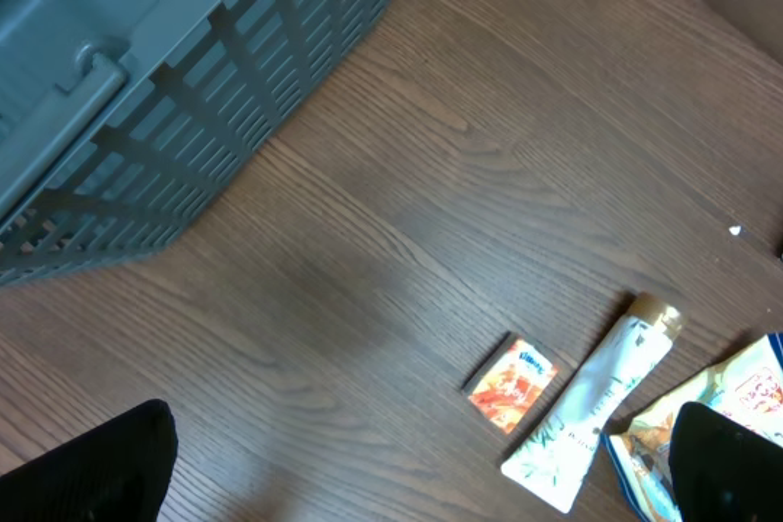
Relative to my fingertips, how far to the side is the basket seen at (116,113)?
13.0 centimetres to the left
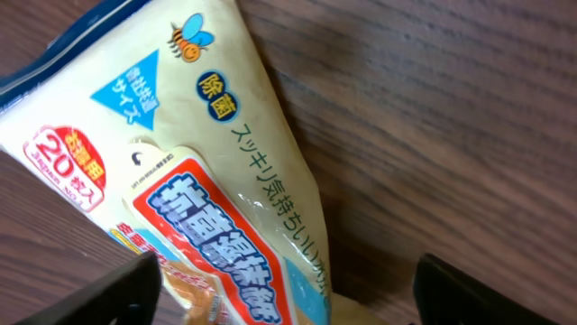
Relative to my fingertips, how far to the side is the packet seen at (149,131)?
5.4 centimetres to the left
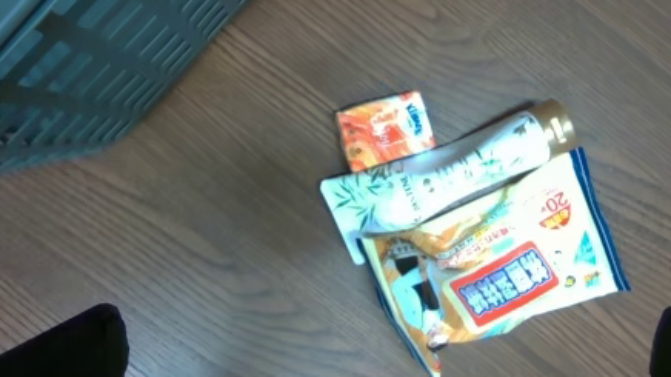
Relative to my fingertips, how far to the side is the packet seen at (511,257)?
10.8 centimetres to the right
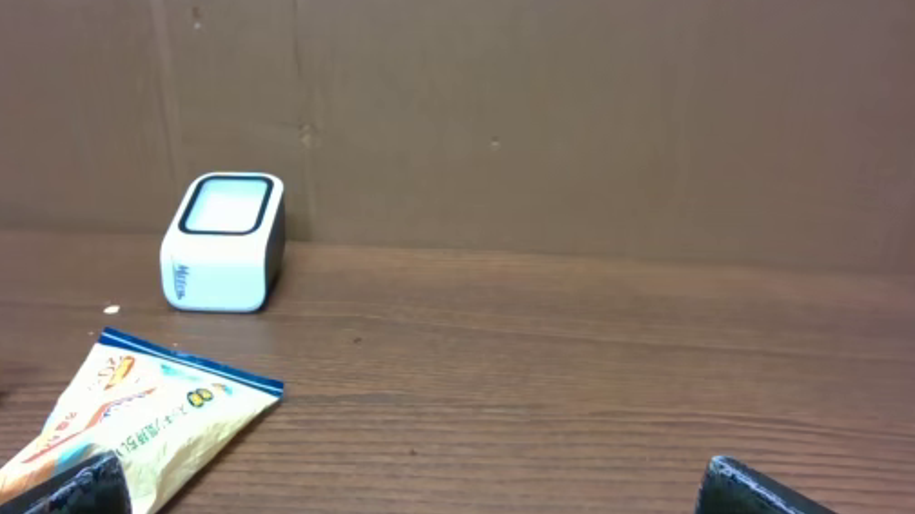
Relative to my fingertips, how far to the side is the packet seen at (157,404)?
13.9 centimetres to the left
